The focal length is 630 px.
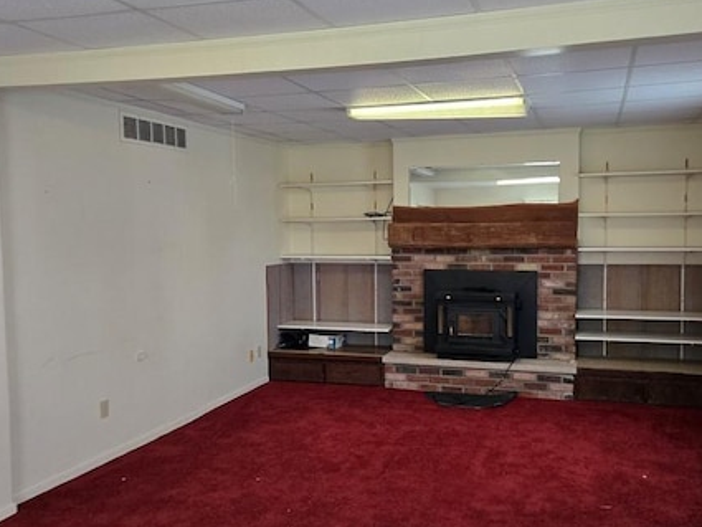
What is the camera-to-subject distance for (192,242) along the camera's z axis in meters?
5.16

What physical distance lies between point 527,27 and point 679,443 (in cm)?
331

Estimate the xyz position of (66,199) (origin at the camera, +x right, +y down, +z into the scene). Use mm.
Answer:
(-1769, -400, 3991)

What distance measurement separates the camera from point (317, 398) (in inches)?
226

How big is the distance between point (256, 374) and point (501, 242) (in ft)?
8.72

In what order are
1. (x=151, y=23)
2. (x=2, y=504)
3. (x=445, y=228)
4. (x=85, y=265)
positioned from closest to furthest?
(x=151, y=23) < (x=2, y=504) < (x=85, y=265) < (x=445, y=228)

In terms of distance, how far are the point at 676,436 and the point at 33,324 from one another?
4.38m

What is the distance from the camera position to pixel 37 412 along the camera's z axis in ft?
12.5

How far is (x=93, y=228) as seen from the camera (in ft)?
13.7

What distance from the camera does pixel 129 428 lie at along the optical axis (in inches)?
178

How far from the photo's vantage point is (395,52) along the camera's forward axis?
2.70 meters

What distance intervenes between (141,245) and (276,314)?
7.31 ft

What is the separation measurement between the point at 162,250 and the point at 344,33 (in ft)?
8.68

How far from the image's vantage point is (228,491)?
375 centimetres

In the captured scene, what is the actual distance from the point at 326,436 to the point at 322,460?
0.47 metres

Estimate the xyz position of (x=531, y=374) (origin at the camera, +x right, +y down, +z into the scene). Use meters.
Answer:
(1.60, 0.98, 5.58)

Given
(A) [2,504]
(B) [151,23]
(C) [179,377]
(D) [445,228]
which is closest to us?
(B) [151,23]

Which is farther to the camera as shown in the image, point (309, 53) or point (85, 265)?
point (85, 265)

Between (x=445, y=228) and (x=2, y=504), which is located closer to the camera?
(x=2, y=504)

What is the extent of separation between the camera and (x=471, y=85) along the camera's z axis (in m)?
3.93

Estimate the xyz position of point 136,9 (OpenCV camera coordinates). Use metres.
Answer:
(-0.83, -0.99, 2.49)

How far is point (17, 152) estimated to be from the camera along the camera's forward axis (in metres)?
3.66
